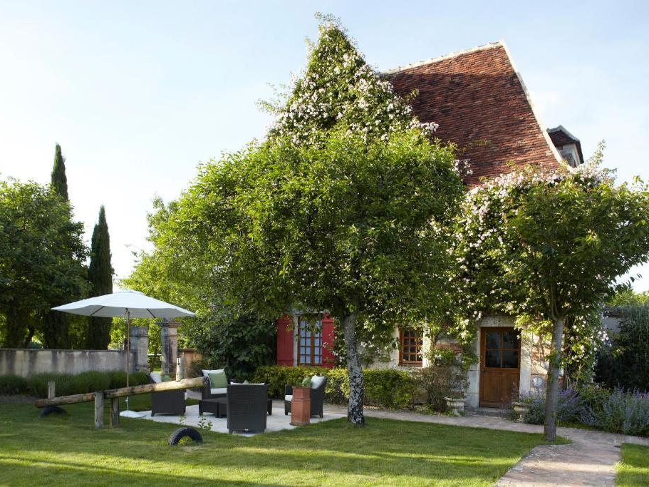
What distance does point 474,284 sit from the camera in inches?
419

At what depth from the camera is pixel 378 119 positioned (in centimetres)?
1585

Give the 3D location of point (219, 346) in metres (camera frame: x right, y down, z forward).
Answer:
(-3.00, 2.94, 16.67)

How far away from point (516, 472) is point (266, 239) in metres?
5.17

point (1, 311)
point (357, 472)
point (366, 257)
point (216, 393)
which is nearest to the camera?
point (357, 472)

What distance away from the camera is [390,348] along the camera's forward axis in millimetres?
14652

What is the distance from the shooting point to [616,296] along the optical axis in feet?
34.6

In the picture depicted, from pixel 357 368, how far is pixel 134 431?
3947 millimetres

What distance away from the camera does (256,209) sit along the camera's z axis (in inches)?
380

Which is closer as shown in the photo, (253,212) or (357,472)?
(357,472)

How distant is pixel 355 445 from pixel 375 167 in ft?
14.7

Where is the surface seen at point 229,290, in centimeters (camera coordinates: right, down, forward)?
(-178, 88, 1090)

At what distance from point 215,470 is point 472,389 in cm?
857

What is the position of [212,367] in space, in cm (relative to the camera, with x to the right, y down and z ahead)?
(-322, 357, 1676)

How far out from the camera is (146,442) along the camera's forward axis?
27.8ft

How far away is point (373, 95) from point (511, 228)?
7504mm

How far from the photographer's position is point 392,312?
432 inches

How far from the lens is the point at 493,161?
48.1 feet

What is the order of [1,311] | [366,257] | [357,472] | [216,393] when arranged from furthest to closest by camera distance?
[1,311]
[216,393]
[366,257]
[357,472]

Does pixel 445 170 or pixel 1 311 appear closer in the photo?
pixel 445 170

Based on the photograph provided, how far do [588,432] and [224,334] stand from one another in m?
9.70

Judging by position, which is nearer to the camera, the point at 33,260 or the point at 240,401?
the point at 240,401

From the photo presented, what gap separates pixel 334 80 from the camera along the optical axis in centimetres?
1656
